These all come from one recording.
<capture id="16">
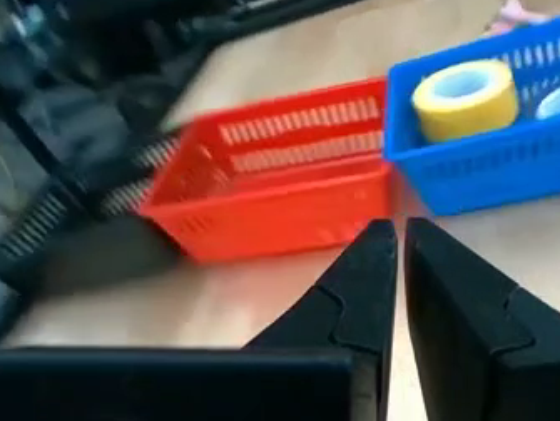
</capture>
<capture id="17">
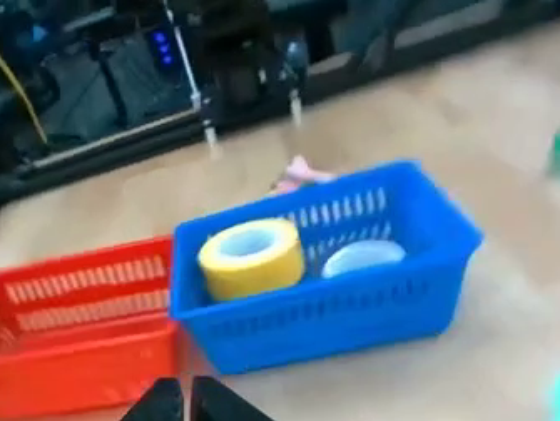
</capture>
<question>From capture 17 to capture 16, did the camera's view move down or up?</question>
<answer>Down.</answer>
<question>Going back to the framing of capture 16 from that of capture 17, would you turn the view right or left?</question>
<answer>Left.</answer>
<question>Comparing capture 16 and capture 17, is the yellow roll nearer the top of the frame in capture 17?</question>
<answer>No.</answer>
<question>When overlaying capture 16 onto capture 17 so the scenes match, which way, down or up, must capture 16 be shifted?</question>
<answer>Down.</answer>
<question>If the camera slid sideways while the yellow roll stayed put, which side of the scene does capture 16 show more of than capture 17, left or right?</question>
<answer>Left.</answer>
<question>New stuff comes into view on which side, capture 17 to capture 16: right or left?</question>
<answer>Left.</answer>
